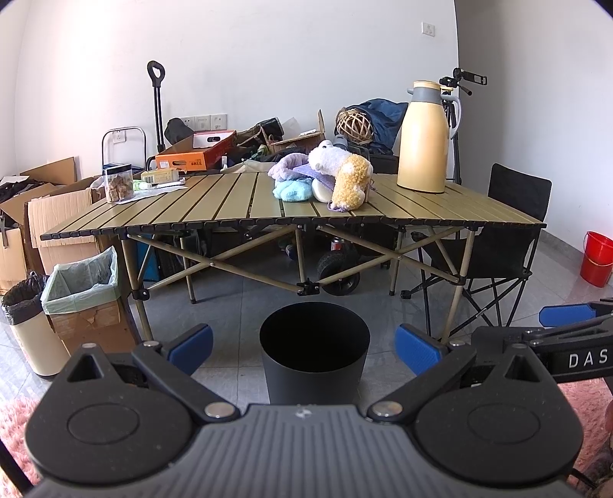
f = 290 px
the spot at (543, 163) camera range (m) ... 1.738
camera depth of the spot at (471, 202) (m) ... 0.651
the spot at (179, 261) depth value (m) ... 1.138
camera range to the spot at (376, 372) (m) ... 0.771
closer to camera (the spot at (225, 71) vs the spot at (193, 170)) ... spot at (193, 170)
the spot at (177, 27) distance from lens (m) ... 1.055
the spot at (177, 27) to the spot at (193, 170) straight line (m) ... 0.972
